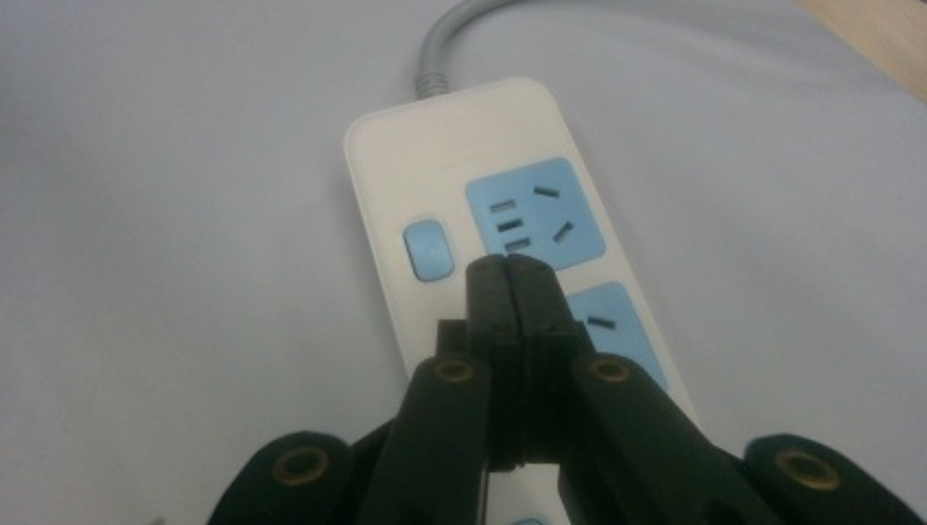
I need the width of the small blue switch at pixel (427,241). A rough figure will do. Say it as you would aloud.
One centimetre.
What's the span of the small blue switch at pixel (427,241) along its longest direction? A rough figure will do. Say it as you would aloud.
Two centimetres.
How far is the small blue switch at pixel (427,241) from the power strip at pixel (475,189)? A rough figure will do. Say it as you would aloud.
Two centimetres.
